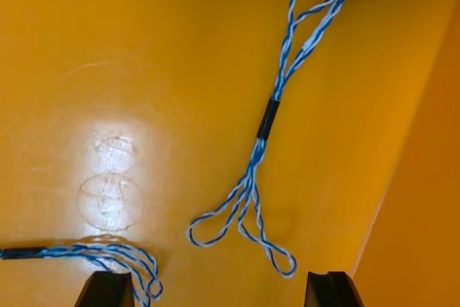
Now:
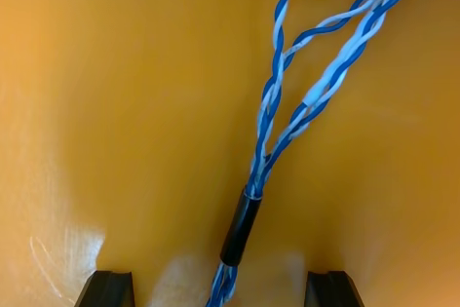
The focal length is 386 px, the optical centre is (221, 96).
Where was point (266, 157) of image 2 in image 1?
[283, 77]
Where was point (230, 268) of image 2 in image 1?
[262, 142]
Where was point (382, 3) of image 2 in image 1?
out of view
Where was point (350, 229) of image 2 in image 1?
[325, 120]
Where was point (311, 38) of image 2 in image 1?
[305, 16]
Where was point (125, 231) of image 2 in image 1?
[204, 123]
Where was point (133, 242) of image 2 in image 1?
[208, 130]
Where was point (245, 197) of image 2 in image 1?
[271, 100]
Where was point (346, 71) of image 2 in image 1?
[323, 32]
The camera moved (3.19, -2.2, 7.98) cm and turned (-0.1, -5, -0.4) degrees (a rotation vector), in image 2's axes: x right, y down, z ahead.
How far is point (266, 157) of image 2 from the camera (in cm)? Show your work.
In image 1: (283, 77)
Lens distortion: small
With the camera's turn undone = (283, 77) rotated by (0.1, 5, 0.4) degrees = (318, 77)
Disparity in y = 77 - 157 = -80 px
Pixels from centre = 77 - 96 = -19 px
Depth = (focal length · move down - pixels from centre · move ahead) / disparity = (386 · (-2.2) - (-19) · 7.98) / (-80) = (-849.2 - (-151.62)) / (-80) = -697.58 / (-80) = 8.7 cm
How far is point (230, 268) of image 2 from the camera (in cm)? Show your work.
In image 1: (262, 142)
Lens distortion: small
With the camera's turn undone = (262, 142) rotated by (0.1, 5, 0.4) degrees = (296, 142)
Disparity in y = 142 - 268 = -126 px
Pixels from centre = 142 - 96 = 46 px
Depth = (focal length · move down - pixels from centre · move ahead) / disparity = (386 · (-2.2) - 46 · 7.98) / (-126) = (-849.2 - 367.08) / (-126) = -1216.28 / (-126) = 9.7 cm
